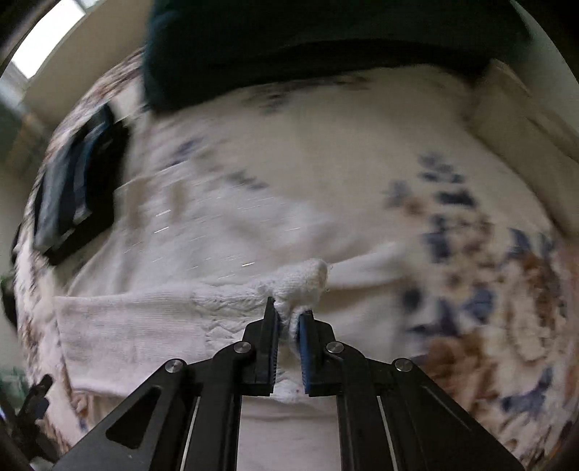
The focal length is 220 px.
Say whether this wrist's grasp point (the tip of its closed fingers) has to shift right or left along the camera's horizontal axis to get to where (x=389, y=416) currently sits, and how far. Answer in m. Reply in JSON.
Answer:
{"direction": "right", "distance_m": 0.031}

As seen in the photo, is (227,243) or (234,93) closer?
(227,243)

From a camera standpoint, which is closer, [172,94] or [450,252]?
[450,252]

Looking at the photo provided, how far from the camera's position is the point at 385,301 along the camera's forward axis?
19.9 cm

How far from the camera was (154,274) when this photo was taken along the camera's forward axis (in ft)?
0.749

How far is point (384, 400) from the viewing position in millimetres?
57

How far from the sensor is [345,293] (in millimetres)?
198

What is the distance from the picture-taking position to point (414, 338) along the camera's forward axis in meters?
0.194

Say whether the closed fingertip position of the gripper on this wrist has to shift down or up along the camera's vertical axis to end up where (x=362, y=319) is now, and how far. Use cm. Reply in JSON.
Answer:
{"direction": "down", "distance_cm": 3.4}

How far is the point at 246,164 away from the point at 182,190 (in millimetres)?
87

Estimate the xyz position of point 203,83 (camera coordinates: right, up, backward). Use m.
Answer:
(-0.147, 0.280, -0.291)

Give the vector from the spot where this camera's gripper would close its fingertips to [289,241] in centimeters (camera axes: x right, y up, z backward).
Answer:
(0.0, 4.0, -8.7)

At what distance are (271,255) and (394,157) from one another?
0.201 m

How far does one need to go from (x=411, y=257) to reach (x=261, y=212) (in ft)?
0.560

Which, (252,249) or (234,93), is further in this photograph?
(234,93)

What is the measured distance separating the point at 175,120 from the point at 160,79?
93 millimetres

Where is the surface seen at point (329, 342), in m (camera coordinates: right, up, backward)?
(0.017, -0.039, -0.083)

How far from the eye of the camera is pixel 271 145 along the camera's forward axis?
266 millimetres

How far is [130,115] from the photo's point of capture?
1.136 feet

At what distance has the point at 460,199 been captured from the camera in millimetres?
223

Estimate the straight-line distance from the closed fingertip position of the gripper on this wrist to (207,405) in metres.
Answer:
0.085

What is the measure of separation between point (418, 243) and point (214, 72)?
40.2 cm

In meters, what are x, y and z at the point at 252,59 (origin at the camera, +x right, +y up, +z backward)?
(-0.058, 0.307, -0.270)

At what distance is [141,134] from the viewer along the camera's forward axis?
1.016ft

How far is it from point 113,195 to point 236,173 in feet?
0.735
